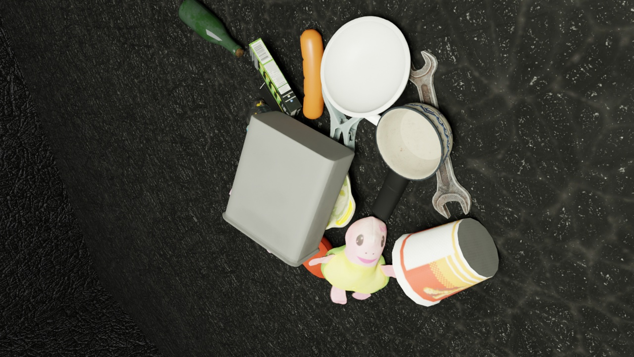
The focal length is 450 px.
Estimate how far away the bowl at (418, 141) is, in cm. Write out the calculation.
Opposite edges: (414, 103), (414, 180)
Actual size ~ 11.6 cm
Size in the image = 180 - 103 = 77 px
Distance = focal length * actual size / size in the image = 450 * 11.6 / 77 = 67.8 cm
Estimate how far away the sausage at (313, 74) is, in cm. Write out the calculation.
Opposite edges: (311, 29), (314, 119)
Actual size ~ 16.1 cm
Size in the image = sqrt((314 - 311)**2 + (119 - 29)**2) = 90 px
Distance = focal length * actual size / size in the image = 450 * 16.1 / 90 = 80.5 cm
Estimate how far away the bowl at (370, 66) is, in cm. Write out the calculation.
Opposite edges: (365, 16), (365, 118)
Actual size ~ 15.6 cm
Size in the image = 118 - 16 = 102 px
Distance = focal length * actual size / size in the image = 450 * 15.6 / 102 = 68.8 cm
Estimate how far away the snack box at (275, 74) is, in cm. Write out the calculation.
Opposite edges: (251, 42), (295, 115)
Actual size ~ 16.3 cm
Size in the image = sqrt((295 - 251)**2 + (115 - 42)**2) = 85 px
Distance = focal length * actual size / size in the image = 450 * 16.3 / 85 = 86.3 cm
